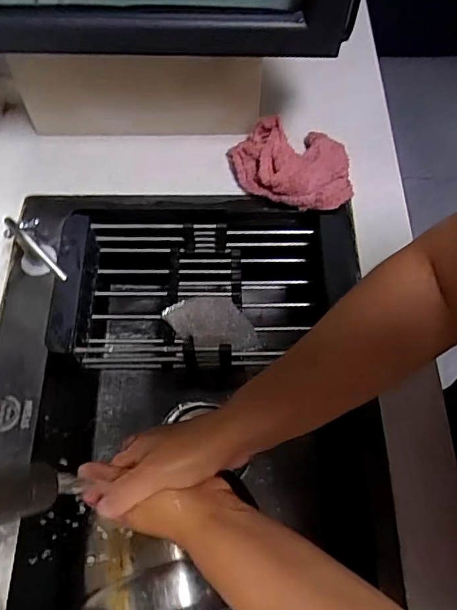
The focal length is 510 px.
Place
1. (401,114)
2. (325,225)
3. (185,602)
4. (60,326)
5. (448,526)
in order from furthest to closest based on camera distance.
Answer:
(401,114) → (325,225) → (60,326) → (448,526) → (185,602)

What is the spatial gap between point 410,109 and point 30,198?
1200 mm

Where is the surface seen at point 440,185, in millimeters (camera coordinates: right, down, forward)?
(640, -360, 1514)

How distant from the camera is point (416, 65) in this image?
1.438 m

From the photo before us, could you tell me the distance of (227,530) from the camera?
1.168 feet

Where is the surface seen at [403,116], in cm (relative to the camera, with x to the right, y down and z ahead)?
(51.1, -55.0, 145.6)

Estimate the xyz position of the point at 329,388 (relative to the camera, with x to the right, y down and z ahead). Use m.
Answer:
(0.078, 0.064, 0.391)

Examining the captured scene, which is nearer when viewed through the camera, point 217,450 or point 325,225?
point 217,450

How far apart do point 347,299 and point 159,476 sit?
194 mm

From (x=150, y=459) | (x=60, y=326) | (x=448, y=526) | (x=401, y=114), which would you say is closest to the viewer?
(x=150, y=459)

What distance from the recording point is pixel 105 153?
0.698 m

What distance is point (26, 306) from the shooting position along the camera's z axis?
24.43 inches

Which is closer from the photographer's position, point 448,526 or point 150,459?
point 150,459

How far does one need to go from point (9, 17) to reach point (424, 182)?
1293 millimetres

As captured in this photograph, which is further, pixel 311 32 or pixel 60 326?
pixel 60 326

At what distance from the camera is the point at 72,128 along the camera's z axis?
0.698 metres

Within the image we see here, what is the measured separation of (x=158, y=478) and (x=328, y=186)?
17.09 inches

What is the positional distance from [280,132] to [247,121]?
0.060m

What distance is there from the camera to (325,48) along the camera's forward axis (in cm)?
52.7

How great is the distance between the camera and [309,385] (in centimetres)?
38.8

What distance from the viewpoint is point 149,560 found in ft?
1.564

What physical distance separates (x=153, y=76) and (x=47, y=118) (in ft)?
0.613

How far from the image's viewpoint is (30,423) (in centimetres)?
55.3
